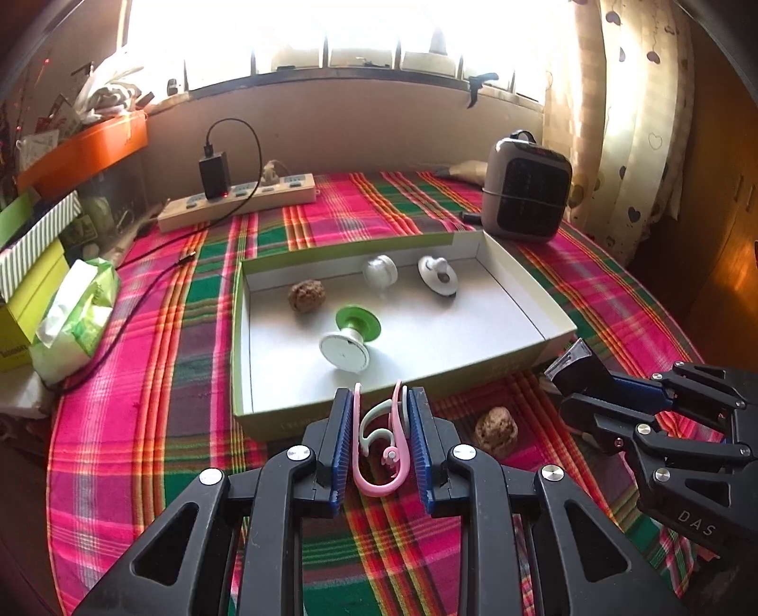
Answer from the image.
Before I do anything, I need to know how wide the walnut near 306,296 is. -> About 2.9 cm across.
